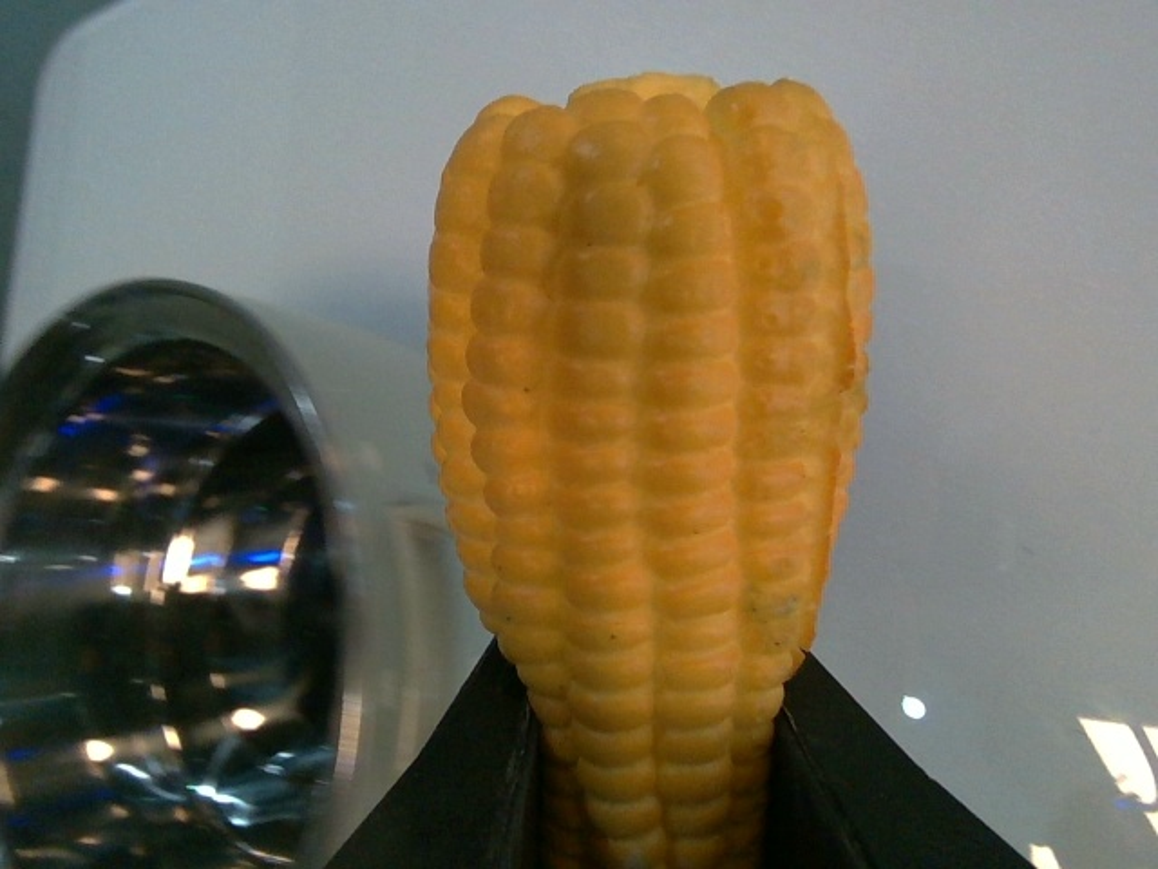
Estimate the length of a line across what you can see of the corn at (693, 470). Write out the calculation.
True size ≈ 4.2 cm
Edge pixels: (442, 470), (851, 470)
Apparent size = 851 - 442 = 409 px
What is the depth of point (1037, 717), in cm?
23.7
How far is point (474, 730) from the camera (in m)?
0.067
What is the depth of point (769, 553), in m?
0.069
